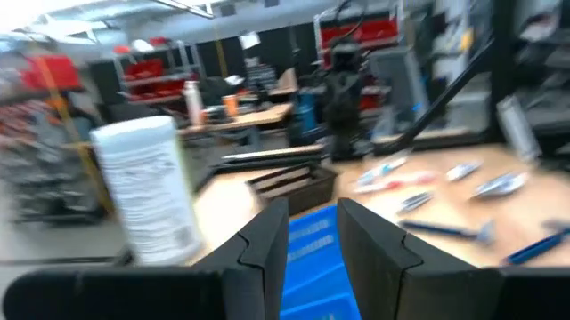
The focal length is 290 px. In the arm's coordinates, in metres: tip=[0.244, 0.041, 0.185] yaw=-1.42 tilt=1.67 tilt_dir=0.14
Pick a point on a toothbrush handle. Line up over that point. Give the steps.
Toothbrush handle: pixel (549, 243)
Going straight down, the gripper lands: below the picture
Offset right in the picture ≈ 0.285 m
Offset up in the picture ≈ 0.211 m
Picture right, in the arm's axes = (cos(yaw), sin(yaw)) = (cos(-1.42), sin(-1.42)) = (0.150, -0.989)
Picture up, in the arm's axes = (-sin(yaw), cos(yaw)) = (0.989, 0.150)
Move = offset right × picture right + offset up × picture up = 0.285 × (0.150, -0.989) + 0.211 × (0.989, 0.150) = (0.251, -0.250) m
New position = tip + move = (0.244, 0.041) + (0.251, -0.250) = (0.495, -0.209) m
Length of the move = √(0.251² + (-0.250)²) = 0.354 m
Lined up already (within 0.02 m)? 0.354 ≥ 0.02, so no
